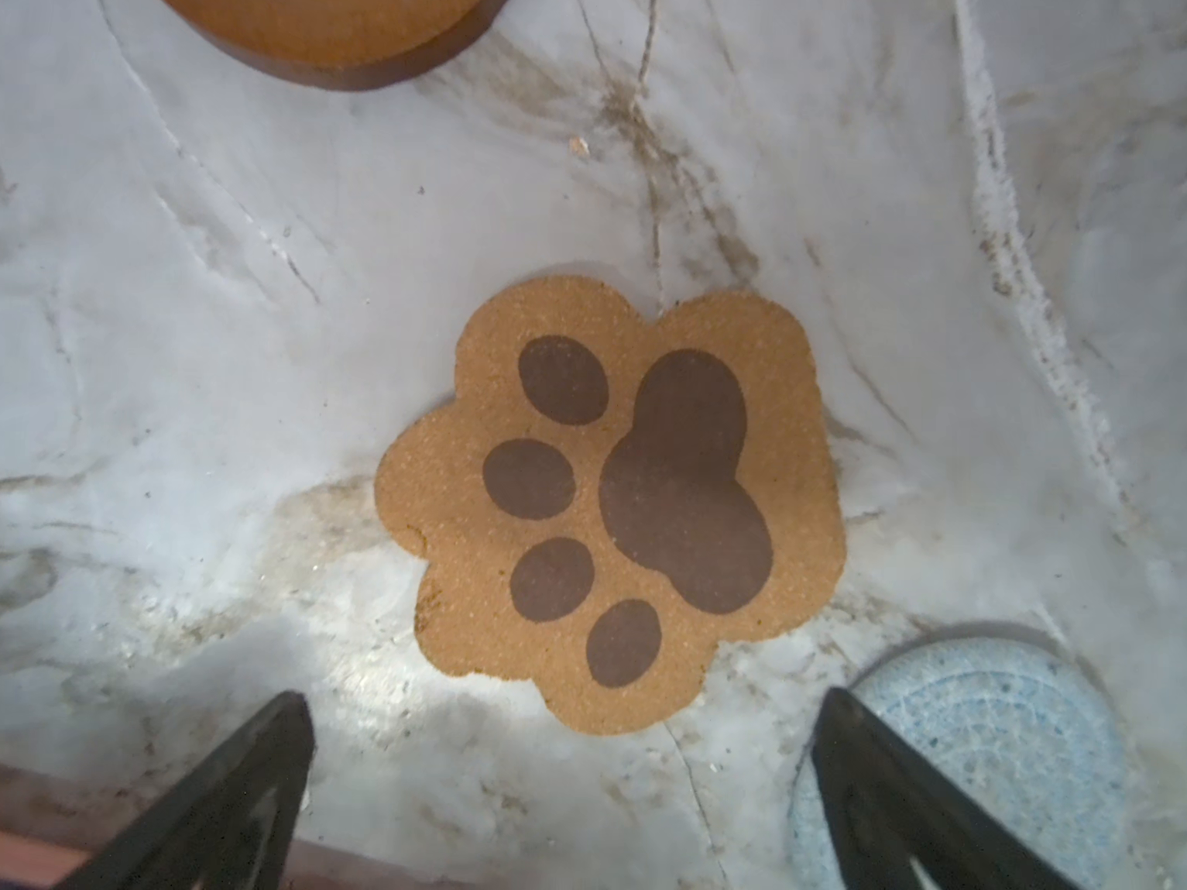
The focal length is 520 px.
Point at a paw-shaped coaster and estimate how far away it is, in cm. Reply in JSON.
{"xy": [612, 497], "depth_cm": 13.8}
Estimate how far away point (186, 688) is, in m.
0.14
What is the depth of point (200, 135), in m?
0.13
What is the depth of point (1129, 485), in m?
0.15
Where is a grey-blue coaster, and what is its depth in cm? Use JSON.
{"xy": [1000, 713], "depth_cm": 15.2}
